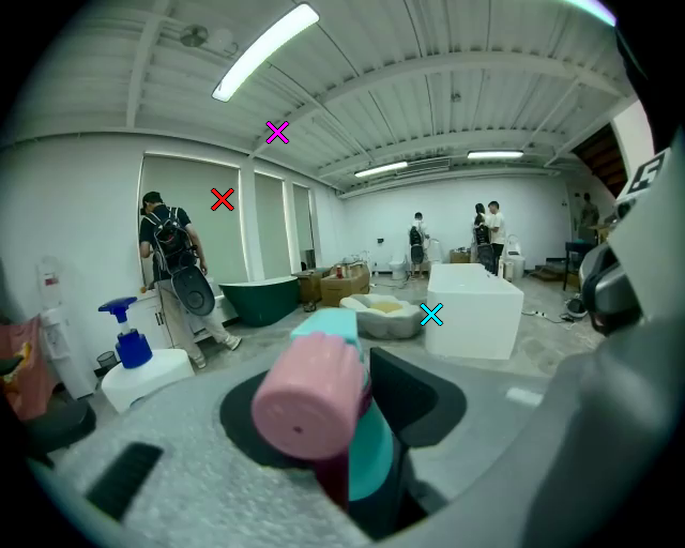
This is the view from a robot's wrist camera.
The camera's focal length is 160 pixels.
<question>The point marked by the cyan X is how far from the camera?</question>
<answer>approximately 122 centimetres</answer>
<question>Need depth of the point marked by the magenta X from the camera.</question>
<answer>approximately 182 centimetres</answer>
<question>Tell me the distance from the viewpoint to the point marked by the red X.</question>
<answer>approximately 209 centimetres</answer>
